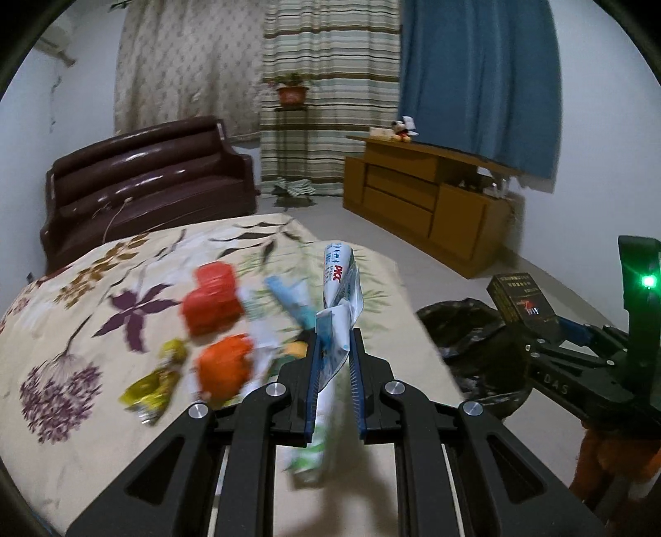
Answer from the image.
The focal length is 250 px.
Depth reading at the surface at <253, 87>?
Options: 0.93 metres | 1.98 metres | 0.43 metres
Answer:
1.98 metres
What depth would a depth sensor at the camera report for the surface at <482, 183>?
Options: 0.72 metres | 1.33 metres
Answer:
1.33 metres
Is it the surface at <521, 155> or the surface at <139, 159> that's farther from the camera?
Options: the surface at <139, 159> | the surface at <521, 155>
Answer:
the surface at <139, 159>
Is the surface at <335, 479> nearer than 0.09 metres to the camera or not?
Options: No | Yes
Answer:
No
